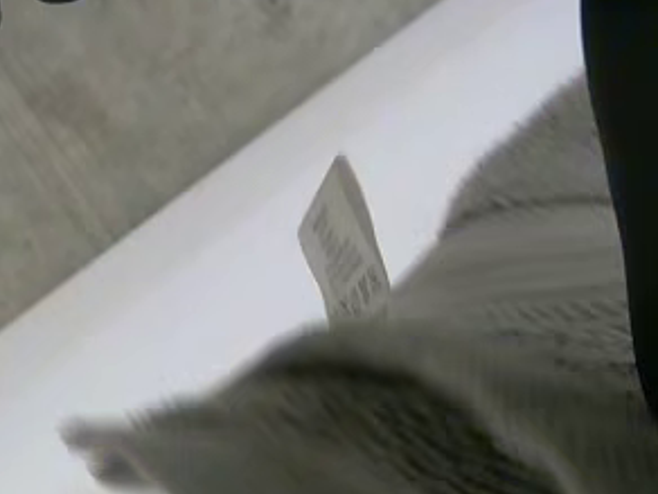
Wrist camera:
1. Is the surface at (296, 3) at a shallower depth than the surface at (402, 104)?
No.
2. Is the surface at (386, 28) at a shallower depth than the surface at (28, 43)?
No.
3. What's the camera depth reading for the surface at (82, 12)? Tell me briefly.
The surface at (82, 12) sits about 61.9 centimeters away.
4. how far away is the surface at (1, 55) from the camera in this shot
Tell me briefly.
Around 59.2 centimeters.
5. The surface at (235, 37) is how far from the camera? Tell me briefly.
Its depth is about 67.8 centimeters.
